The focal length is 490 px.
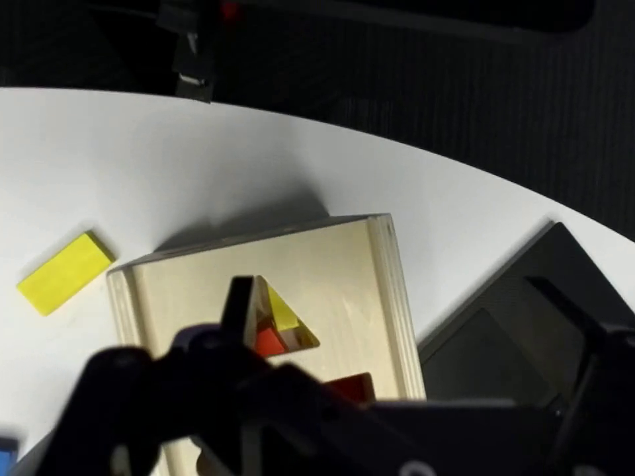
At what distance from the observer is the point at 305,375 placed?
9.6 centimetres

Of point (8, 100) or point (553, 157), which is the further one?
point (553, 157)

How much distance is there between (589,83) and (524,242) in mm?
1079

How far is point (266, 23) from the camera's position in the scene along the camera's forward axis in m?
1.110

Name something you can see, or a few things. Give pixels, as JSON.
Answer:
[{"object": "red block", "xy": [268, 342]}]

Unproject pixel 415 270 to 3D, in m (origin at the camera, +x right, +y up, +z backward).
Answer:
(0.079, -0.026, -0.396)

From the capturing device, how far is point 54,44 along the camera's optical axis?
3.424ft

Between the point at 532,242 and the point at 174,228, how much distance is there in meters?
0.291

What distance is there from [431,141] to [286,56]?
40.1 cm

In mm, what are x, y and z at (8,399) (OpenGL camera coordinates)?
(-220, -115, -335)

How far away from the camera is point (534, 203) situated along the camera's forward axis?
41.5 centimetres

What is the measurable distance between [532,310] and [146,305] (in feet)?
0.552

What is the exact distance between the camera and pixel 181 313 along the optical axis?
23.5 centimetres

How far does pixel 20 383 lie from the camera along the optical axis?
13.23 inches

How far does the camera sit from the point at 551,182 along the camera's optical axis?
1265 millimetres

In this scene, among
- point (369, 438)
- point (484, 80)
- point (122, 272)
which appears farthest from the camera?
point (484, 80)

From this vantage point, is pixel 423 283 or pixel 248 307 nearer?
pixel 248 307

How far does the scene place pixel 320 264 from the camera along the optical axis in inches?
9.70
